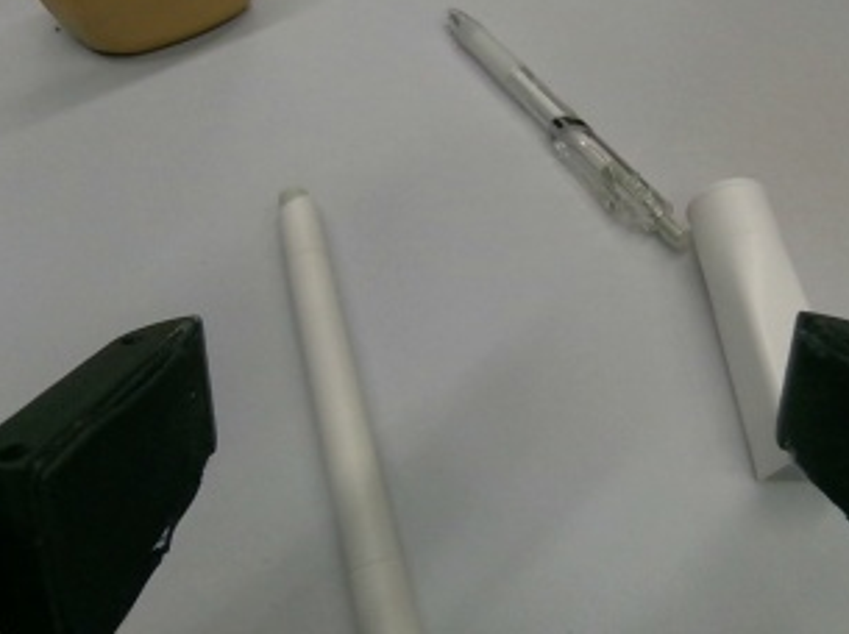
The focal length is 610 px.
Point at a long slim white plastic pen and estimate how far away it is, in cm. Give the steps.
Location: (338, 412)
Endpoints: (318, 421), (366, 409)
Span in pixels = sqrt((366 - 318)^2 + (421 - 409)^2) = 49 px
Physical span ≈ 1.3 cm
Depth = focal length * physical span / span in pixels = 610 * 1.3 / 49 = 16.2 cm
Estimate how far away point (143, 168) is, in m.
0.213
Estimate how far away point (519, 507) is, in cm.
15.3
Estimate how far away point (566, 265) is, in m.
0.196
